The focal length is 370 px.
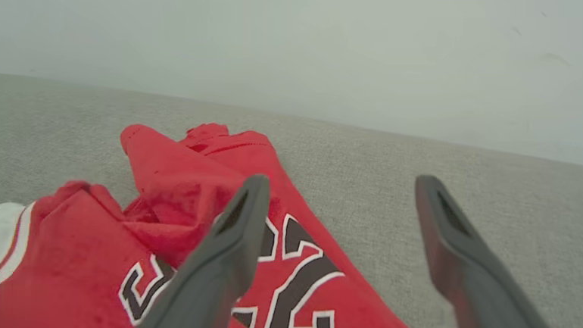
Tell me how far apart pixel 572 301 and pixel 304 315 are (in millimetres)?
167

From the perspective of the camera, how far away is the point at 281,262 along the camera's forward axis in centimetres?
21.5

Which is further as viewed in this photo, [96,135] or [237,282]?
[96,135]

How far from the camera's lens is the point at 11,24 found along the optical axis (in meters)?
0.763

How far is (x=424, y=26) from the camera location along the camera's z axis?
48.7 centimetres

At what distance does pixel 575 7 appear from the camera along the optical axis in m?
0.409

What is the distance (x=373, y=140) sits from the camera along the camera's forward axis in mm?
386

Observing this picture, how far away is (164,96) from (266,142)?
0.249 metres

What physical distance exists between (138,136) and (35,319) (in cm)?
13.8

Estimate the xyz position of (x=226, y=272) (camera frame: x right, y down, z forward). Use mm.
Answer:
(-13, 23, 79)

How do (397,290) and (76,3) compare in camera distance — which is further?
(76,3)

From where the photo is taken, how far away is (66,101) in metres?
0.470

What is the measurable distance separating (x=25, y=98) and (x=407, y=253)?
49.0cm

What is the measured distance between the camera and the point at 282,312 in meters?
0.197

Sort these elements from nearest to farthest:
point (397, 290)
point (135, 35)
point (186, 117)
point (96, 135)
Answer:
point (397, 290) < point (96, 135) < point (186, 117) < point (135, 35)

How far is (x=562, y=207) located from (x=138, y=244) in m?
0.318

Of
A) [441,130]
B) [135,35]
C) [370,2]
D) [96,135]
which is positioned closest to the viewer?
[96,135]

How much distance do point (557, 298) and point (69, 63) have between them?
85.2cm

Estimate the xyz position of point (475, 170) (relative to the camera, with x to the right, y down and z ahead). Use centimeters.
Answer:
(17.6, 0.6, 33.5)

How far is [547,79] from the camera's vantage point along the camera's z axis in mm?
459

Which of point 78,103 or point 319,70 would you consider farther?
point 319,70

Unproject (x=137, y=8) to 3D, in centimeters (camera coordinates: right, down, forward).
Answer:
(-25.2, -25.6, 63.8)

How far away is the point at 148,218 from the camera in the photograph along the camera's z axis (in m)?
0.250
